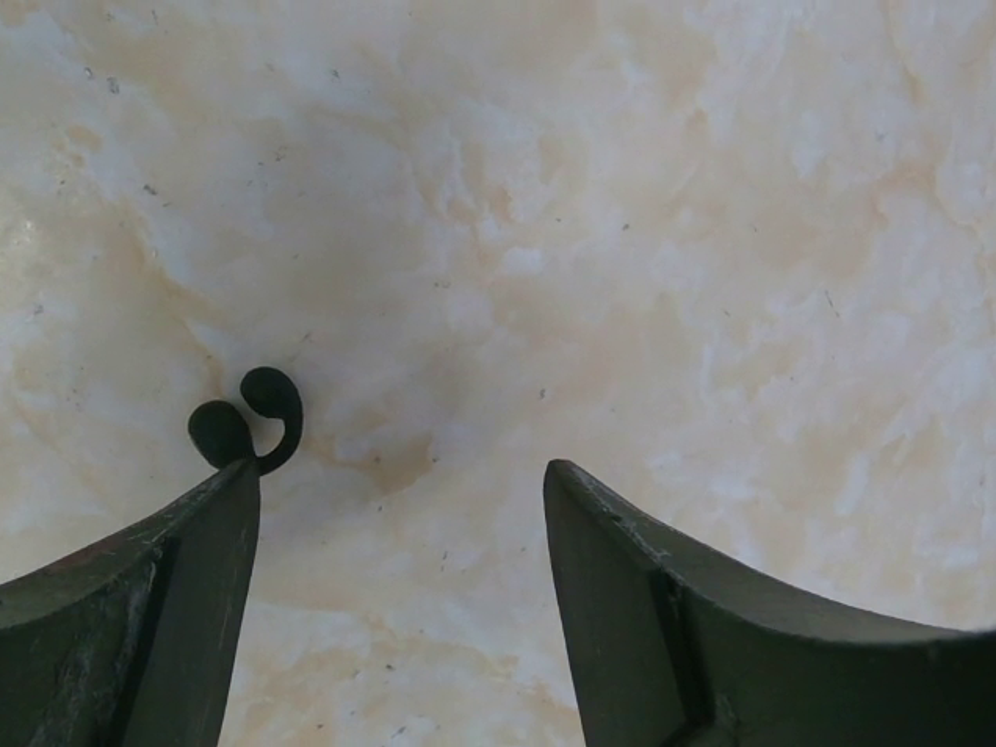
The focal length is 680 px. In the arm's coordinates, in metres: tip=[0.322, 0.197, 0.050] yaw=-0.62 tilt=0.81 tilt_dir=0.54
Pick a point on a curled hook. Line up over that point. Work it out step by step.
Curled hook: pixel (237, 426)
Where the gripper would land: (356, 441)
Gap right in the image ≈ -0.031 m
Gap up in the image ≈ 0.007 m
Image right, in the arm's axes = (cos(yaw), sin(yaw)) = (cos(-0.62), sin(-0.62)) = (0.814, -0.581)
Image up, in the arm's axes = (-sin(yaw), cos(yaw)) = (0.581, 0.814)
Move = gap right × image right + gap up × image up = -0.031 × (0.814, -0.581) + 0.007 × (0.581, 0.814) = (-0.021, 0.024) m
Target = tip + move = (0.322, 0.197) + (-0.021, 0.024) = (0.301, 0.221) m
Length of the move = √((-0.021)² + 0.024²) = 0.032 m
Already lined up (within 0.02 m)? 0.032 ≥ 0.02, so no
